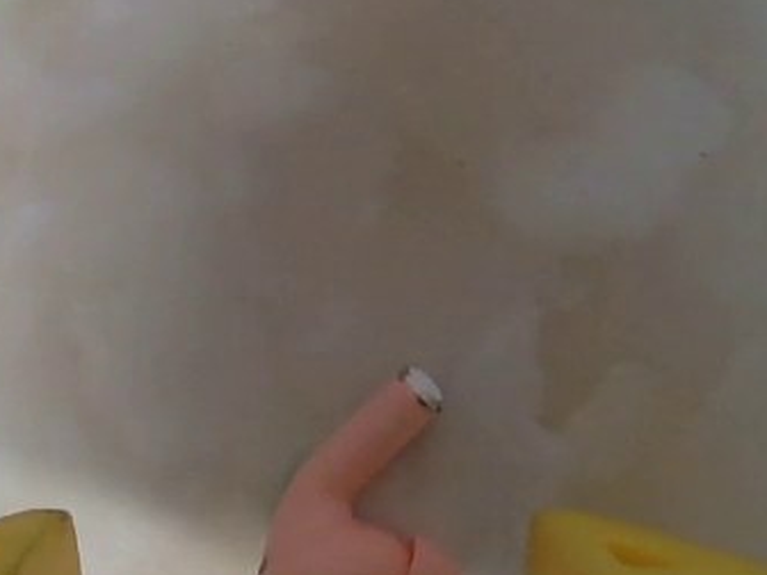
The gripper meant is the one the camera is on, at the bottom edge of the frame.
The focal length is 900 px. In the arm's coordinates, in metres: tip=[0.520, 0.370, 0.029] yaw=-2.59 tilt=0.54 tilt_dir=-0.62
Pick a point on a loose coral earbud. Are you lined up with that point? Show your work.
Loose coral earbud: pixel (354, 544)
Spot straight below the gripper: (316, 534)
Error right in the picture ≈ 0.004 m
Error up in the picture ≈ -0.001 m
Picture right, in the arm's axes = (cos(yaw), sin(yaw)) = (cos(-2.59), sin(-2.59)) = (-0.852, -0.524)
Picture up, in the arm's axes = (-sin(yaw), cos(yaw)) = (0.524, -0.852)
Move = error right * picture right + error up * picture up = 0.004 * (-0.852, -0.524) + (-0.001) * (0.524, -0.852) = (-0.004, -0.001) m
New position = tip + move = (0.520, 0.370) + (-0.004, -0.001) = (0.516, 0.369) m
Distance to move = sqrt((-0.004)^2 + (-0.001)^2) = 0.004 m
Lined up (within 0.02 m)? 0.004 < 0.02, so yes
